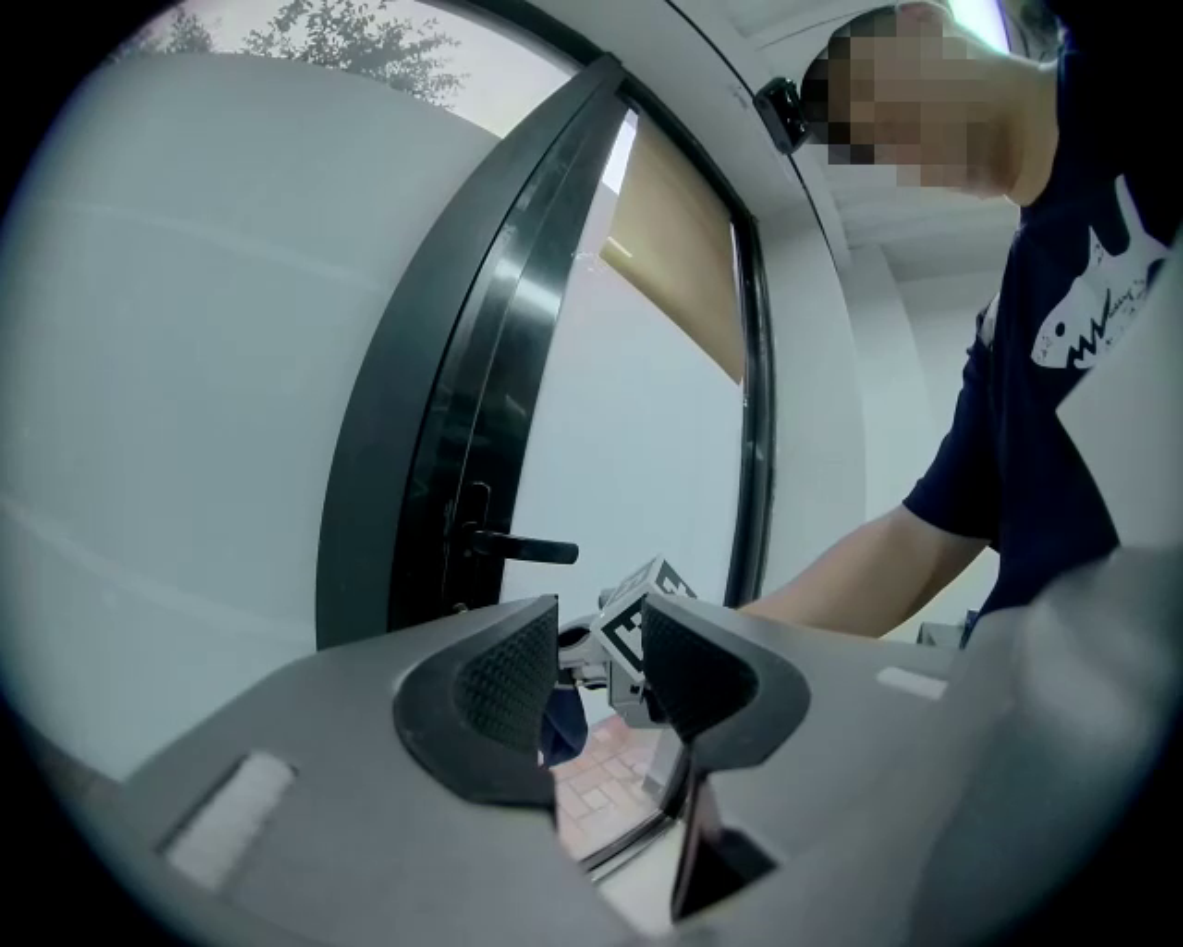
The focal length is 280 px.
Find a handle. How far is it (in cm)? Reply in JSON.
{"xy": [518, 550], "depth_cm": 26.9}
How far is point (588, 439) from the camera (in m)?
0.40
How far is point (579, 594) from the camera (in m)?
0.39
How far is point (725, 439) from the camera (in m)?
0.69
